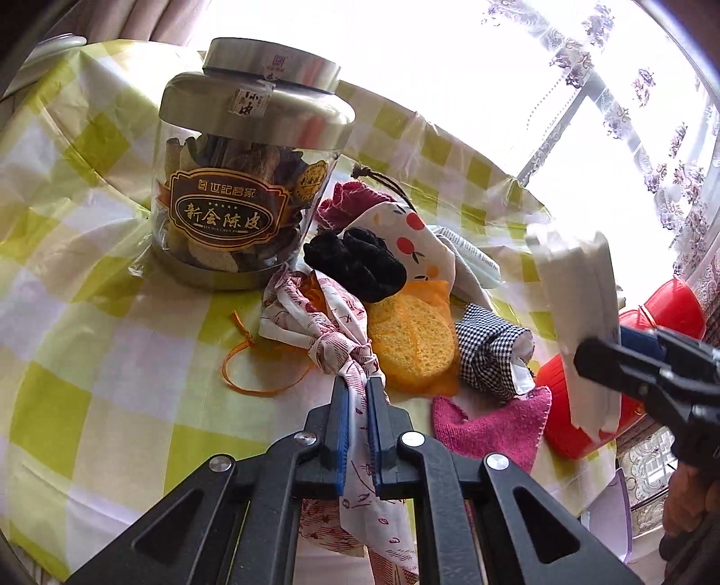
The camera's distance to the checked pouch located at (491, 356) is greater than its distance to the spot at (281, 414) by 5.3 cm.
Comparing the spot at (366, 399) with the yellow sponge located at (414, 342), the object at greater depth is the yellow sponge located at (414, 342).
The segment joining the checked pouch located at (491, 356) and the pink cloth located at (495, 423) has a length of 5.5 cm.
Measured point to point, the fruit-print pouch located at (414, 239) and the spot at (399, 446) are 20.4 cm apart.
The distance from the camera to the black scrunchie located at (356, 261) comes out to 20.2 cm.
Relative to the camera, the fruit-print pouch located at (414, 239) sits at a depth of 24.6 cm.
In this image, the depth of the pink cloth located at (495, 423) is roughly 18.1 cm.
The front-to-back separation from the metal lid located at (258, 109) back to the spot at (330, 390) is 7.5 cm.
